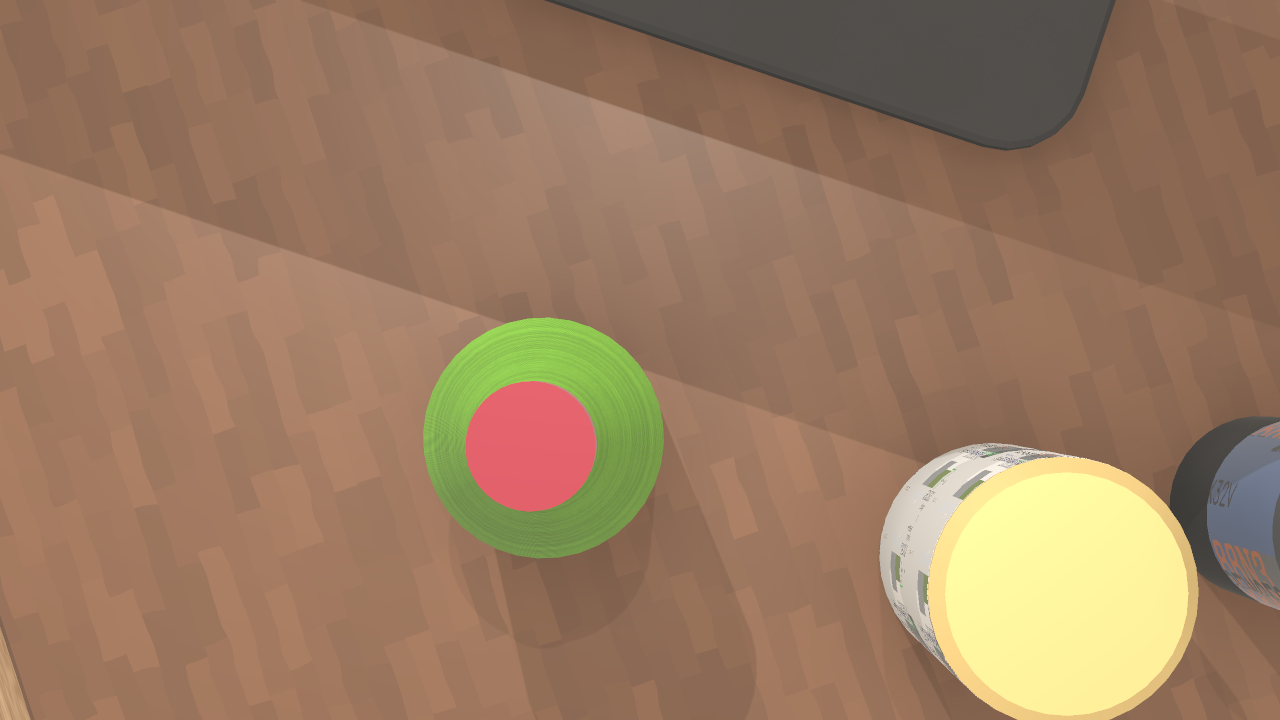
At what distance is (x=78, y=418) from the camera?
60.6 cm

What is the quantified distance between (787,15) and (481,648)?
23.1cm

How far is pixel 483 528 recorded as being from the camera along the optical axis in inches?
18.43

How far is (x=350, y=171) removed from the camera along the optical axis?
1.990 ft

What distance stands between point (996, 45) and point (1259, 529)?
18.0cm

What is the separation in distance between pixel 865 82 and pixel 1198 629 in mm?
212

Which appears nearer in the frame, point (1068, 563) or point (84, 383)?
point (1068, 563)

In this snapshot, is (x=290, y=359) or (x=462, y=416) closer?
(x=462, y=416)

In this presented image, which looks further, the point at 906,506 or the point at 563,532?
the point at 906,506

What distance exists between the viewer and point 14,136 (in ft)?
1.990

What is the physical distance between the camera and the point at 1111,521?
0.495m

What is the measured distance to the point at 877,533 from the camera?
1.986ft

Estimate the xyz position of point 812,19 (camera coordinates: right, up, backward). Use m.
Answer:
(0.056, 0.111, -0.597)

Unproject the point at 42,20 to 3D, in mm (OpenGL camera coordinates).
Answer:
(-199, 113, -607)

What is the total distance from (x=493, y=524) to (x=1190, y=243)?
275mm

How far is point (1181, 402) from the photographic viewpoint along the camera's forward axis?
0.606 meters

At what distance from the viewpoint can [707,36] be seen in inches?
23.50
